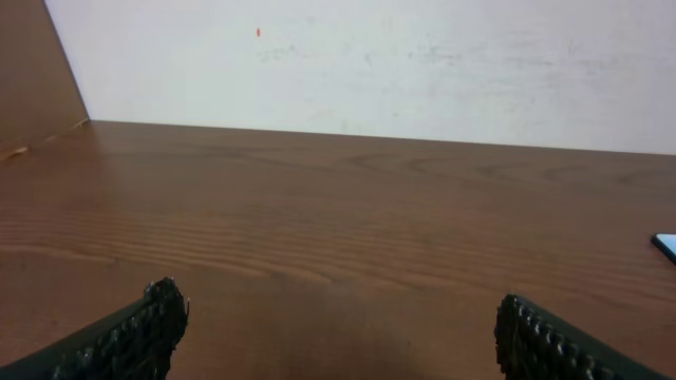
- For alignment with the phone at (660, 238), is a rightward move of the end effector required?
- yes
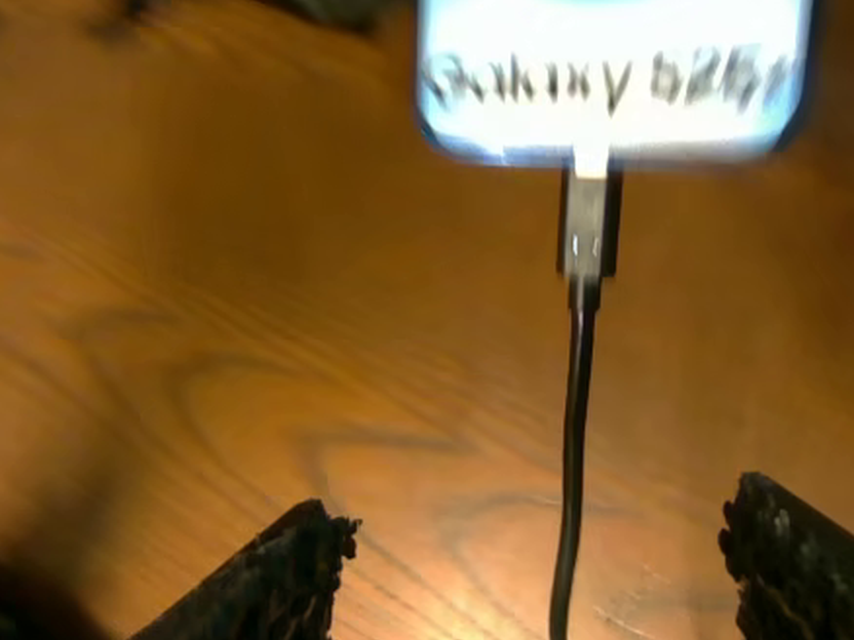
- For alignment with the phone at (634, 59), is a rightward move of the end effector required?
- yes
